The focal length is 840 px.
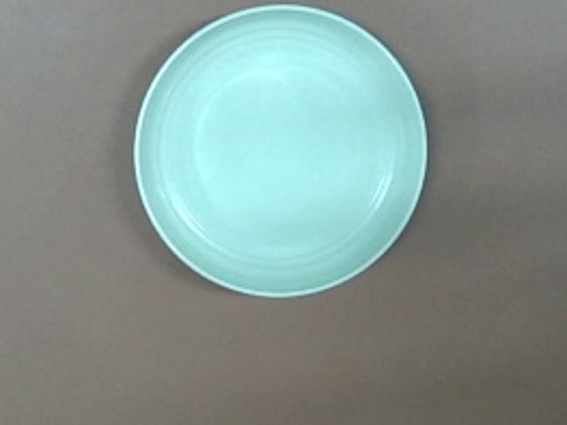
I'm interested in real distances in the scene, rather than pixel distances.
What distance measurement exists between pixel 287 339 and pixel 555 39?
26.3 centimetres

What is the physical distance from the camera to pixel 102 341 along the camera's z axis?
0.563 meters

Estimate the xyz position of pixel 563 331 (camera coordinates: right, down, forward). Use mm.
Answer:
(189, 80, 574)

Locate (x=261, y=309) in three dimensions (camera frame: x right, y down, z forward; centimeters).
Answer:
(-1.5, 6.5, 56.5)

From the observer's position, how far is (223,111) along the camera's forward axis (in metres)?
0.537

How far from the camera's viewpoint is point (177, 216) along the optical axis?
1.780ft

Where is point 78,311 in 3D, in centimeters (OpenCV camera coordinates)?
(-13.8, 6.6, 55.9)

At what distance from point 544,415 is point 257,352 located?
0.202m

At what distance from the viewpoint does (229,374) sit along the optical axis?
0.572 metres

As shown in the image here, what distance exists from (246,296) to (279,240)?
1.78 inches

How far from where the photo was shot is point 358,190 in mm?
547

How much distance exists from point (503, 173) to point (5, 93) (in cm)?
32.8

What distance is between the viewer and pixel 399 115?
0.533 m

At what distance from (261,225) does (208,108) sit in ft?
0.275

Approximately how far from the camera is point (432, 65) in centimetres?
54.0

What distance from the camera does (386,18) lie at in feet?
1.747

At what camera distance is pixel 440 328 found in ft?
1.877

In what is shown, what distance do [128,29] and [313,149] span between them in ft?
0.466
